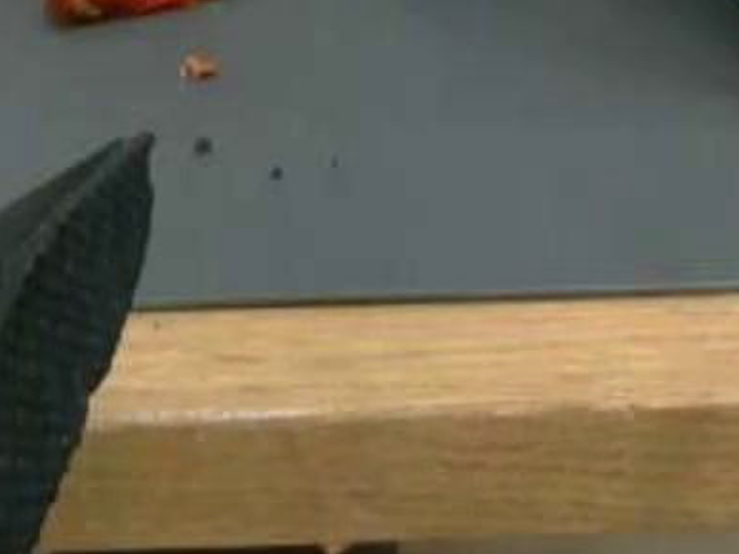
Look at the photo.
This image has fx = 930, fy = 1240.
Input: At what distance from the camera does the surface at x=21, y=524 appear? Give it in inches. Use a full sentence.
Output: From where the picture was taken, the surface at x=21, y=524 is about 3.6 in away.
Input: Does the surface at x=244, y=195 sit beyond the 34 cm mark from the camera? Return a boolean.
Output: False
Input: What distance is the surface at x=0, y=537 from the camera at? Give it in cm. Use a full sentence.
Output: The distance between the lens and the surface at x=0, y=537 is 8.9 cm.
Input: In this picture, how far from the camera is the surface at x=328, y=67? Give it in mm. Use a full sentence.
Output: Seen from the camera, the surface at x=328, y=67 lies at a depth of 316 mm.
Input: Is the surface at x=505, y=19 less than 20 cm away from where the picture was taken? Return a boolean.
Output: False
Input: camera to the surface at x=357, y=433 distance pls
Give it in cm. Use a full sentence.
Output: Measured from the camera, the surface at x=357, y=433 is 17.3 cm away.
